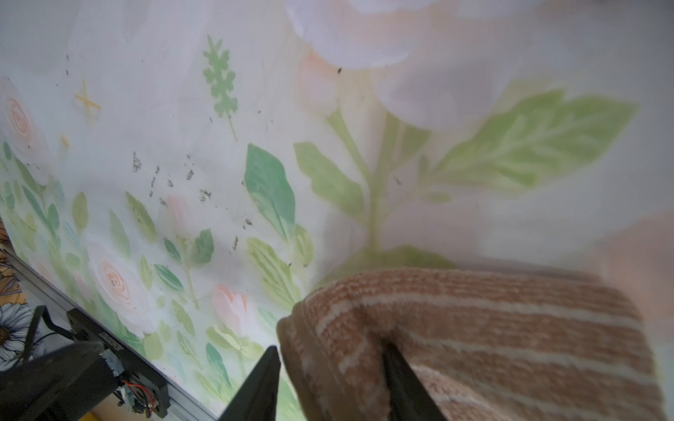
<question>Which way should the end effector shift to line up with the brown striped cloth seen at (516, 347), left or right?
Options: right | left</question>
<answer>right</answer>
